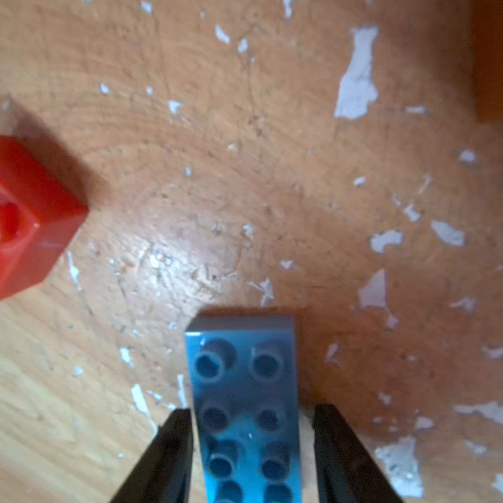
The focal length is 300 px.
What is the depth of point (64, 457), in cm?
11.9
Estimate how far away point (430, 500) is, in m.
0.10
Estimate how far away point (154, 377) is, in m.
0.10
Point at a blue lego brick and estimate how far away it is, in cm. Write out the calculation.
Location: (242, 367)
Opposite edges: (198, 422), (298, 418)
Size in the image = sqrt((298 - 198)**2 + (422 - 418)**2) = 100 px
Actual size ~ 2.8 cm
Depth = focal length * actual size / size in the image = 300 * 2.8 / 100 = 8.4 cm
